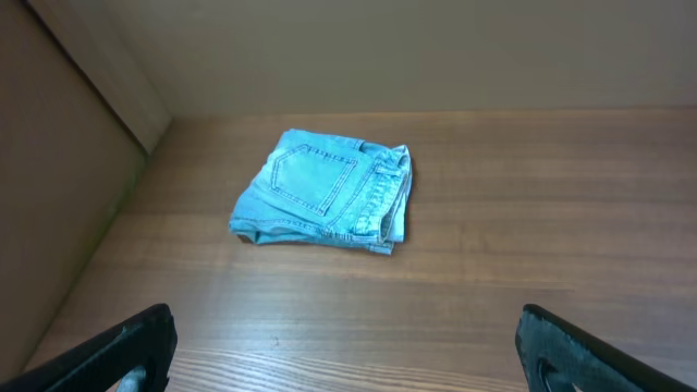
The distance from the camera to point (x=366, y=60) is 66.2 centimeters.
The depth at point (x=364, y=282) is 52.5 centimeters.
The camera is separated from point (x=371, y=281) by 52.5 centimeters.
